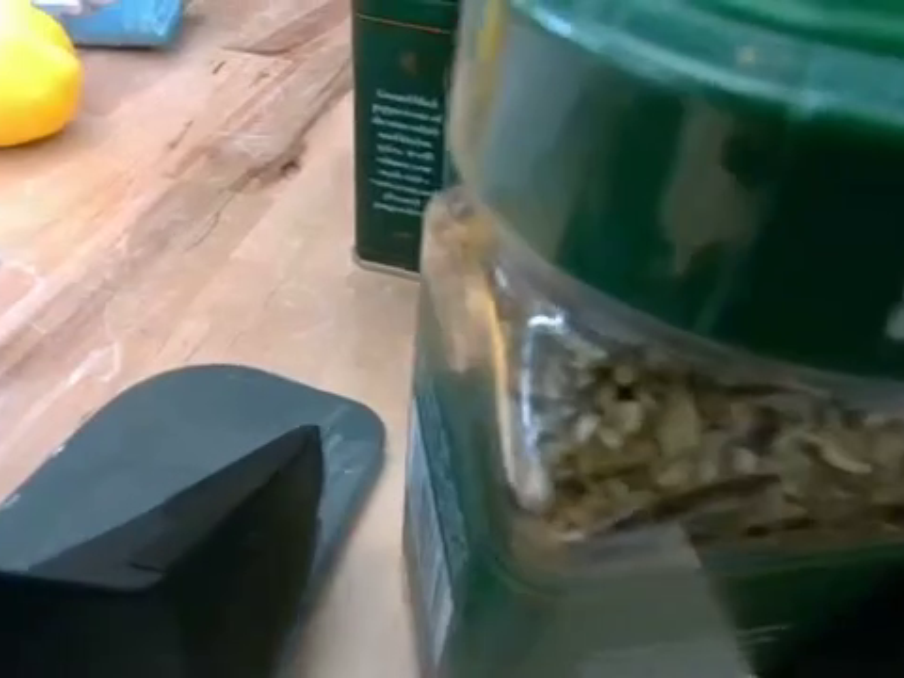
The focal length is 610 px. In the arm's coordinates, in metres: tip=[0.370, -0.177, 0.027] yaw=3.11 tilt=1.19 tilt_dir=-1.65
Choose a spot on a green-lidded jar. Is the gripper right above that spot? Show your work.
Green-lidded jar: pixel (718, 403)
Spot straight below the gripper: (453, 557)
Gap right in the picture ~ 0.011 m
Gap up in the picture ~ -0.032 m, after correcting for the viewing angle (in raw pixels, the point is above the landing spot)
Picture right, in the arm's axes = (cos(yaw), sin(yaw)) = (cos(3.11), sin(3.11)) = (-1.000, 0.032)
Picture up, in the arm's axes = (-sin(yaw), cos(yaw)) = (-0.032, -1.000)
Move = gap right * picture right + gap up * picture up = 0.011 * (-1.000, 0.032) + (-0.032) * (-0.032, -1.000) = (-0.010, 0.032) m
Goal = tip + move = (0.370, -0.177) + (-0.010, 0.032) = (0.360, -0.145) m
Length of the move = sqrt((-0.010)**2 + 0.032**2) = 0.034 m
Lined up (within 0.02 m)? 0.034 >= 0.02, so no
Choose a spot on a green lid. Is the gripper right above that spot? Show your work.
Green lid: pixel (756, 170)
Spot straight below the gripper: (453, 557)
Gap right in the picture ~ 0.007 m
Gap up in the picture ~ -0.027 m, after correcting for the viewing angle (in raw pixels, the point is above the landing spot)
Picture right, in the arm's axes = (cos(yaw), sin(yaw)) = (cos(3.11), sin(3.11)) = (-1.000, 0.032)
Picture up, in the arm's axes = (-sin(yaw), cos(yaw)) = (-0.032, -1.000)
Move = gap right * picture right + gap up * picture up = 0.007 * (-1.000, 0.032) + (-0.027) * (-0.032, -1.000) = (-0.006, 0.027) m
Goal = tip + move = (0.370, -0.177) + (-0.006, 0.027) = (0.364, -0.150) m
Length of the move = sqrt((-0.006)**2 + 0.027**2) = 0.028 m
Lined up (within 0.02 m)? 0.028 >= 0.02, so no
